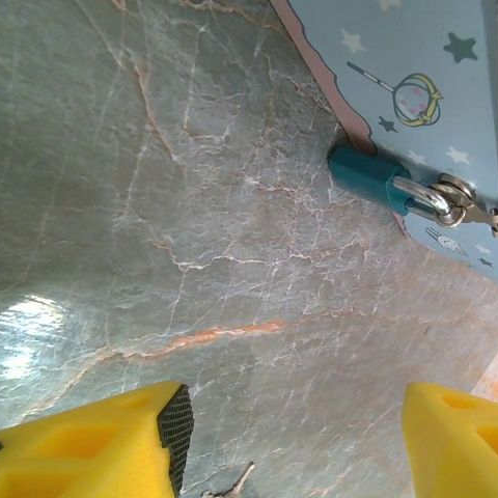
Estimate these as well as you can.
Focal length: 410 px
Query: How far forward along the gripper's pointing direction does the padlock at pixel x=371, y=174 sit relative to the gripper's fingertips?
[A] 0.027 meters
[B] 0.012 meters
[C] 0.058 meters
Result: [C]
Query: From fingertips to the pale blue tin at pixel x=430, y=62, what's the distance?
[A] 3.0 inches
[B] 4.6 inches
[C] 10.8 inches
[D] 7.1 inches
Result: [A]
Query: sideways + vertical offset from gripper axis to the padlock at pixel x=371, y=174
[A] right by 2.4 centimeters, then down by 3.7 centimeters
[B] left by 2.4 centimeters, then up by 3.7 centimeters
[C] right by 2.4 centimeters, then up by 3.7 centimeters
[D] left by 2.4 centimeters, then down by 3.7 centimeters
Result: [C]
